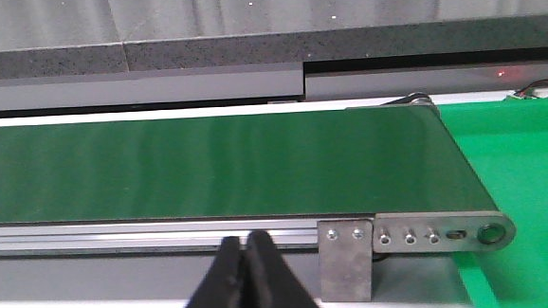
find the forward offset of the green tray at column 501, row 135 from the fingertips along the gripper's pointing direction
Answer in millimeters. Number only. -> 337
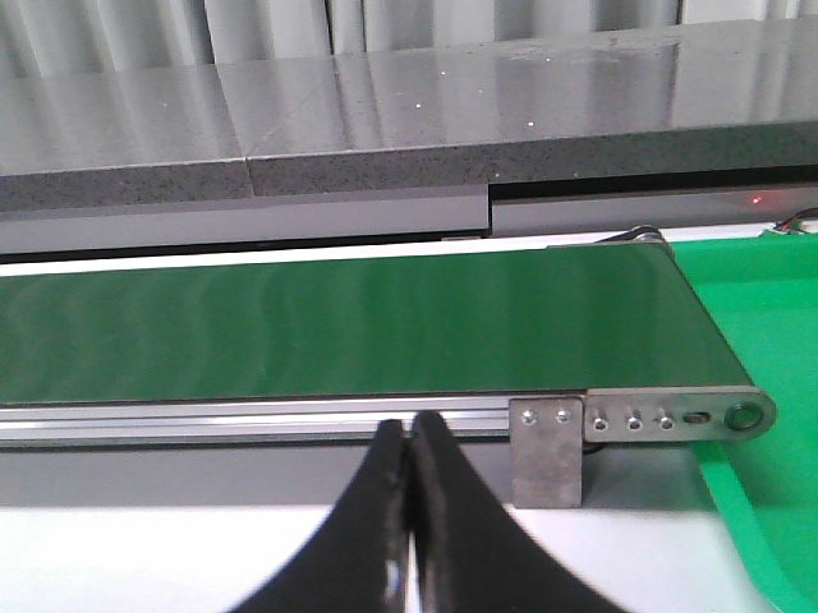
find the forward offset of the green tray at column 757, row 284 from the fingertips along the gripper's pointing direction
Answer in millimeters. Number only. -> 336
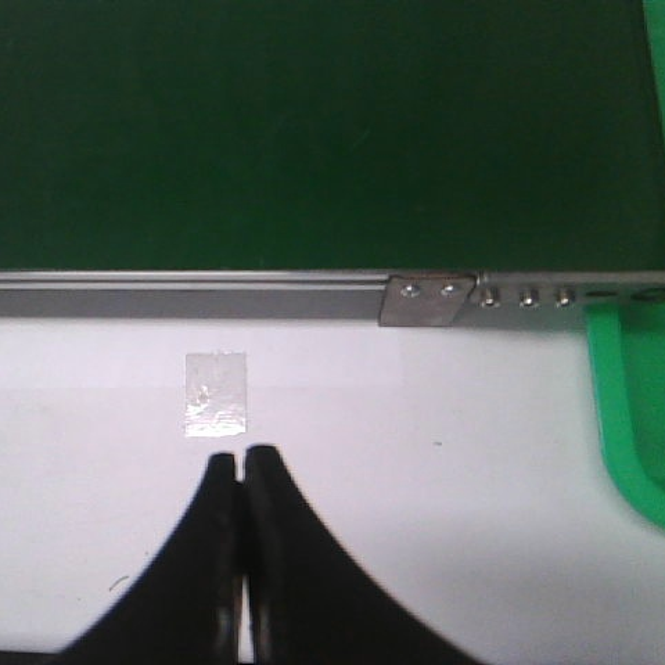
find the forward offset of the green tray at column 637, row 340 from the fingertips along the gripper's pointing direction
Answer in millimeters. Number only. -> 190
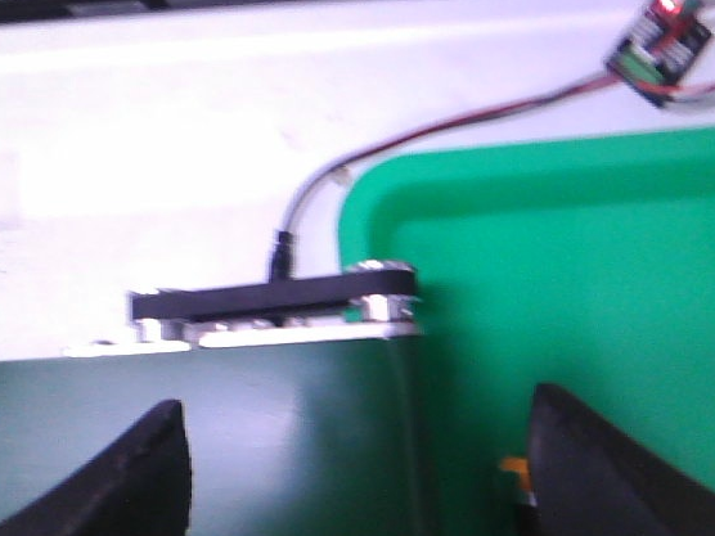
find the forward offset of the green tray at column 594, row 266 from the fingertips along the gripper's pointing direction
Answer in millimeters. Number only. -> 163
